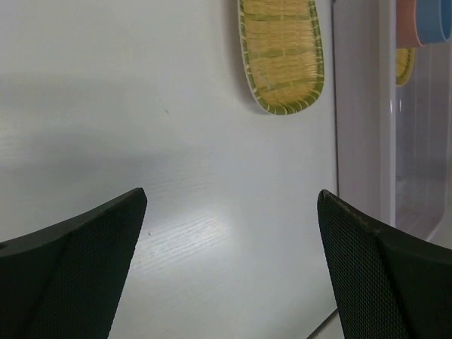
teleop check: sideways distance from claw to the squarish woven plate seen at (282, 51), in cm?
6.2 cm to the right
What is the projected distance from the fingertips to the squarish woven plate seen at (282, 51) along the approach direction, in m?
0.302 m
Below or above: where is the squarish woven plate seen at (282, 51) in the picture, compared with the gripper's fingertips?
above
